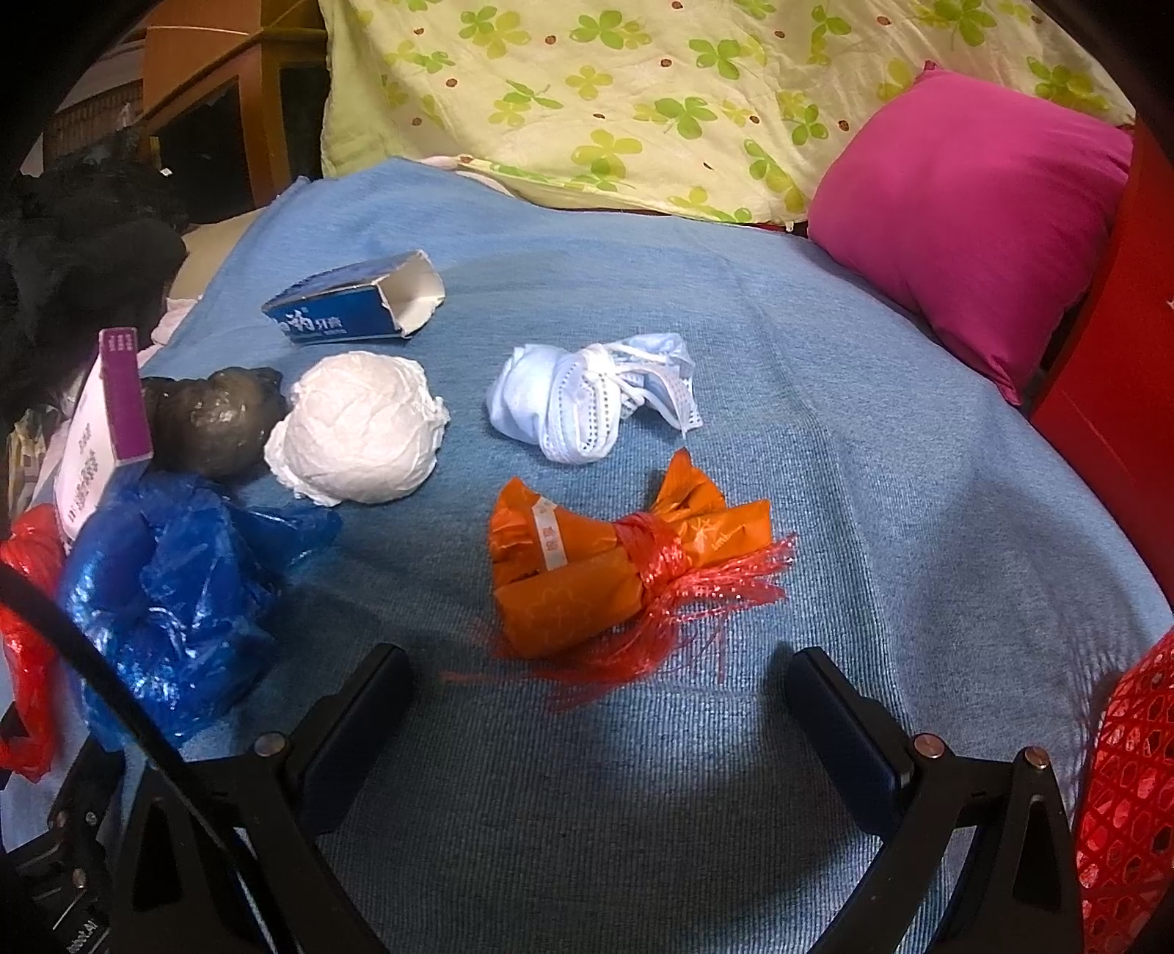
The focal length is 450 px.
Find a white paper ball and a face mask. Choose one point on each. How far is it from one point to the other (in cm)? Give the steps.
White paper ball: at (360, 434), depth ≈ 12.4 cm
Face mask: at (588, 404), depth ≈ 13.8 cm
Difference across the image ≈ 7.0 cm
Depth difference = 13.8 − 12.4 = 1.4 cm
Straight-line distance = √(difference across the image² + depth difference²) = √(7.0² + 1.4²) = 7.1 cm
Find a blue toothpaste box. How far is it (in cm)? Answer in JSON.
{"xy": [353, 301], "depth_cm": 17.5}
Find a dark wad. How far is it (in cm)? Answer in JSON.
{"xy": [213, 419], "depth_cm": 12.5}
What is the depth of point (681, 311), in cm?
23.0
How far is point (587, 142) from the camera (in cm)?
49.0
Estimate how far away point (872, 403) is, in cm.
18.2
